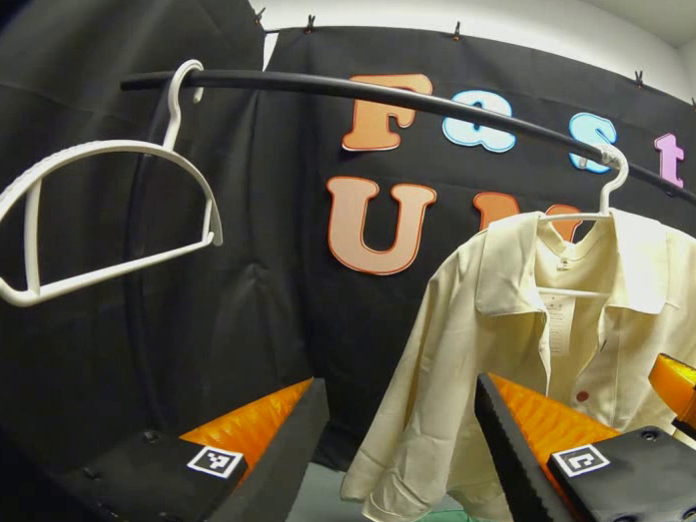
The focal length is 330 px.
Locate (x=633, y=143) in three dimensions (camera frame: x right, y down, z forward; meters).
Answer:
(0.946, -0.438, 0.678)

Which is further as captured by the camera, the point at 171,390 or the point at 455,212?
the point at 455,212

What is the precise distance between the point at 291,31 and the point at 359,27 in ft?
0.903

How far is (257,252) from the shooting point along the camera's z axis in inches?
38.04

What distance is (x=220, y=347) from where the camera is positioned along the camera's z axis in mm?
830

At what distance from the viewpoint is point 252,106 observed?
0.868 meters

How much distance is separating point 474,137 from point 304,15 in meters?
0.978

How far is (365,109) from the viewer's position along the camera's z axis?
0.887 metres

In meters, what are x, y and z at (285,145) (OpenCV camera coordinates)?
(-0.212, -0.410, 0.943)

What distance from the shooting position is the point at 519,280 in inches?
11.30

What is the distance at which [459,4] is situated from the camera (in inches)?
33.28

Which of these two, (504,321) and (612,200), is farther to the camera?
(612,200)

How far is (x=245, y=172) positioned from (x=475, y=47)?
936 mm

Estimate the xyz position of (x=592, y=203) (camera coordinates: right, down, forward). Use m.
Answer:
(0.725, -0.186, 0.735)

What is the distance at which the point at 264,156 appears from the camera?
3.017ft

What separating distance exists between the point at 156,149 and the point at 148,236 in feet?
1.535

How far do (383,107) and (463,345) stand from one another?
2.774 feet

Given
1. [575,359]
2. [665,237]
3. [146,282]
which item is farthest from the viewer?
[146,282]

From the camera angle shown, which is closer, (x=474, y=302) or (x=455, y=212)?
(x=474, y=302)

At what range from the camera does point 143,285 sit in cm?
56.4

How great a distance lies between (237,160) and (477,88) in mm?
802

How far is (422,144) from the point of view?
33.74 inches

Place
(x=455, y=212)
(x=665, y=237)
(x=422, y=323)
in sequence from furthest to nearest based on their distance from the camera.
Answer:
1. (x=455, y=212)
2. (x=422, y=323)
3. (x=665, y=237)
